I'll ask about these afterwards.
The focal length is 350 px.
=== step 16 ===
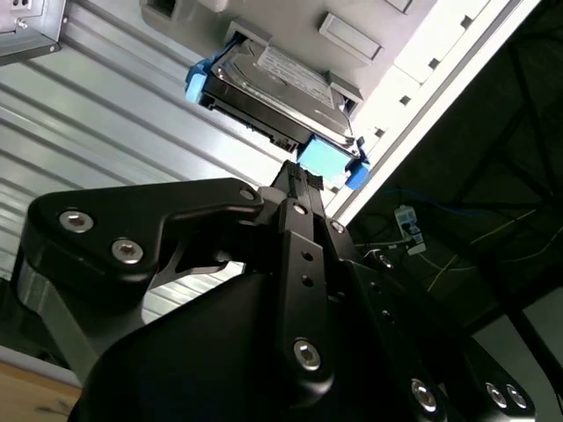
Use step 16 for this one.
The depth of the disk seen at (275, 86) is 211 mm.
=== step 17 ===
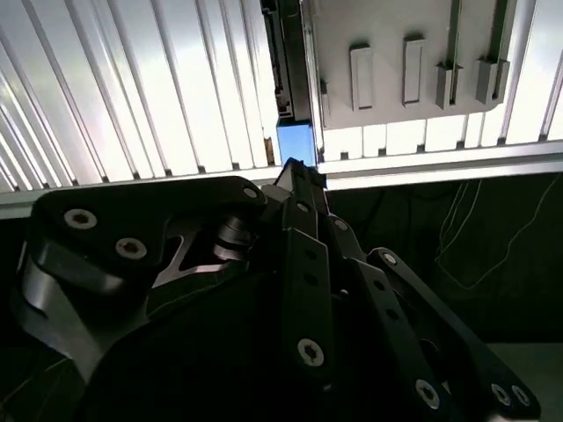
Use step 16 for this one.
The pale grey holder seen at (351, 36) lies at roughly 297 mm from the camera.
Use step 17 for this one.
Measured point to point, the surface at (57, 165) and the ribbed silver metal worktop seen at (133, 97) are 135 mm apart.
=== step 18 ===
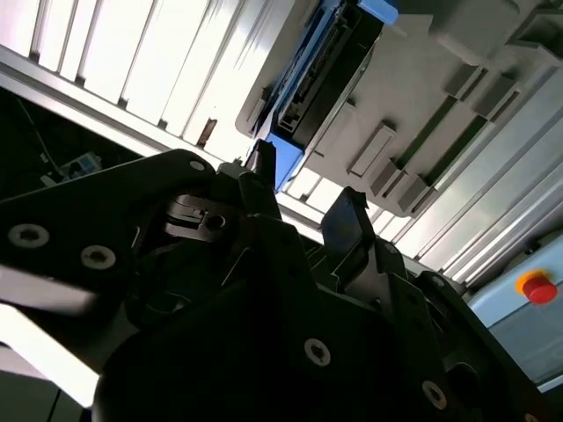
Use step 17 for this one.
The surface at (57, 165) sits 402 mm from the camera.
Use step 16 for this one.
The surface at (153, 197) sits 89 mm from the camera.
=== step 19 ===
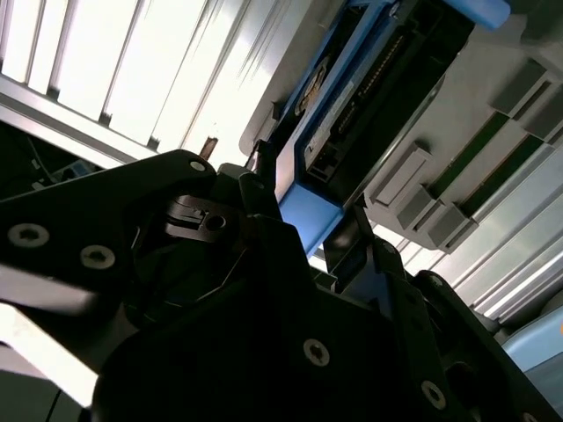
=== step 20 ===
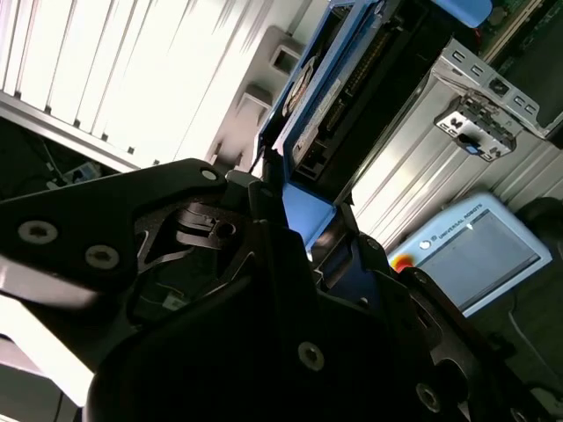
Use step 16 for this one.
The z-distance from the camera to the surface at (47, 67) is 338 mm.
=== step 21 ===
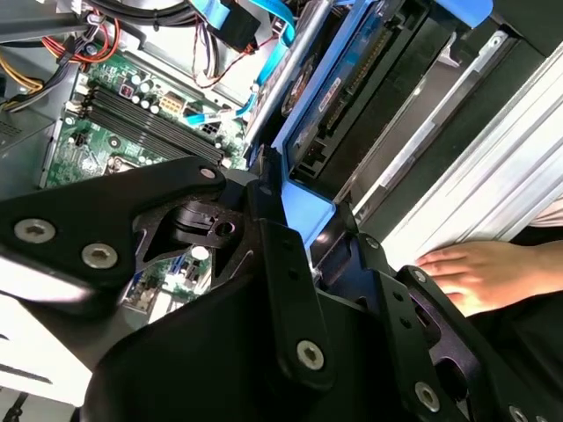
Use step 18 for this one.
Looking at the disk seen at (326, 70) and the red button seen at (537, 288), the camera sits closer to the disk.
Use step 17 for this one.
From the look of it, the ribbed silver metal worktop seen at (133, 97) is 354 mm from the camera.
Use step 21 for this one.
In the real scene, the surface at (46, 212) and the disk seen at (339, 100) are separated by 107 mm, point to point.
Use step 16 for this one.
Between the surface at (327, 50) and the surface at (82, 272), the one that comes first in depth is the surface at (82, 272).
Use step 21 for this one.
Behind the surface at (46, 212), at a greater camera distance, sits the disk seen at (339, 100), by 68 mm.
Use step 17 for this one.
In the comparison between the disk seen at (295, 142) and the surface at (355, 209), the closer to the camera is the disk seen at (295, 142).
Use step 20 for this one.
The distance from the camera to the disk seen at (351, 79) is 122 mm.
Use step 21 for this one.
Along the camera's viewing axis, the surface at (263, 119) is 206 mm out.
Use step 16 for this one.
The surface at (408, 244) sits 1420 mm from the camera.
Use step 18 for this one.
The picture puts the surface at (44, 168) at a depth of 1234 mm.
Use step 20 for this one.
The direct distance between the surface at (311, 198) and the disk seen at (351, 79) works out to 45 mm.
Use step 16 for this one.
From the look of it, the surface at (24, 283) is 72 mm from the camera.
